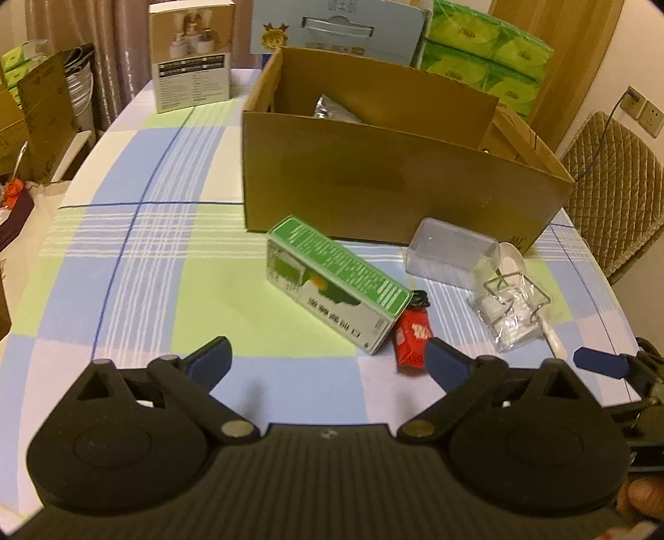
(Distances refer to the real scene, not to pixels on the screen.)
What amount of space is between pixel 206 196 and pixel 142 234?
3.33 inches

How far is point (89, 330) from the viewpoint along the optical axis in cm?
20.3

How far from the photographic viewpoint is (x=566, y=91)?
649 mm

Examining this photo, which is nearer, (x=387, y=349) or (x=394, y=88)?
(x=387, y=349)

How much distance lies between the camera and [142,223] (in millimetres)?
282

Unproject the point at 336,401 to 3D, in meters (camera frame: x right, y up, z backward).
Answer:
(0.006, -0.100, -0.212)

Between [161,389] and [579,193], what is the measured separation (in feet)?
3.557

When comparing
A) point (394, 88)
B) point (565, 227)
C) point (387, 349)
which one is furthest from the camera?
point (565, 227)

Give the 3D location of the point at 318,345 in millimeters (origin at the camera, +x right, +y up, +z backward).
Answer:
(-8, -63, -239)

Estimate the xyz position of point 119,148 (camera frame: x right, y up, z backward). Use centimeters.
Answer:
(-30.4, 17.0, -35.1)

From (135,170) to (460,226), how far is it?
392 millimetres

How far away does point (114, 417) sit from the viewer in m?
0.053

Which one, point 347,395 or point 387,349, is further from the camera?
point 387,349

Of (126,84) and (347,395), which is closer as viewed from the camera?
(347,395)

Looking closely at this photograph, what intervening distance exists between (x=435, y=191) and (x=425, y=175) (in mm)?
22

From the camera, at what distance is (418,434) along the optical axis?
0.058 metres

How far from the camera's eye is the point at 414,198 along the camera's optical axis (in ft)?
0.872

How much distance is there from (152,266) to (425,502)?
0.284 meters

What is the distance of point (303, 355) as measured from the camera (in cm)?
23.2

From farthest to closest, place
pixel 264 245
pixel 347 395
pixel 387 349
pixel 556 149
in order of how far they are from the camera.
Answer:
pixel 556 149, pixel 264 245, pixel 387 349, pixel 347 395

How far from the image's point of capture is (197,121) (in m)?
0.412

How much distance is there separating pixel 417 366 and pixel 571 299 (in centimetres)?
27.7

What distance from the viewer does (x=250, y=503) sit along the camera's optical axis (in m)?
0.039
